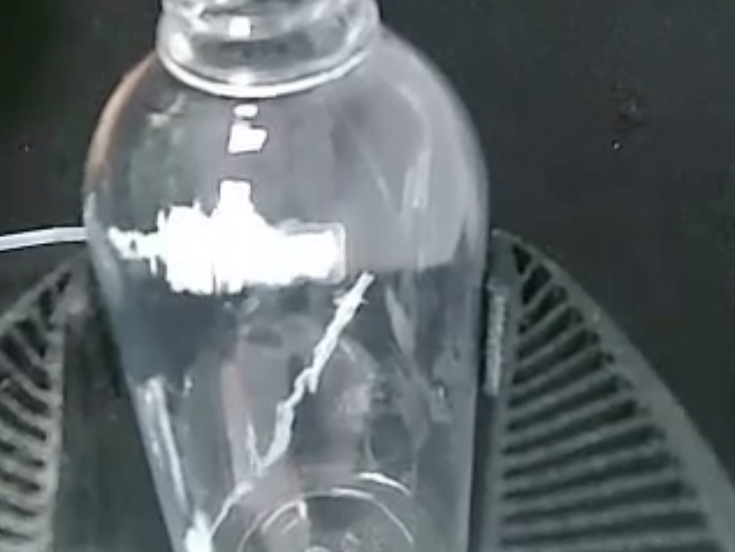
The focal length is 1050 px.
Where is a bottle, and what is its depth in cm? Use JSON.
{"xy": [290, 186], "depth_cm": 10.9}
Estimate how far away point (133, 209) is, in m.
0.114
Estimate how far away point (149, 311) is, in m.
0.116
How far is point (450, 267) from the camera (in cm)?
11.7
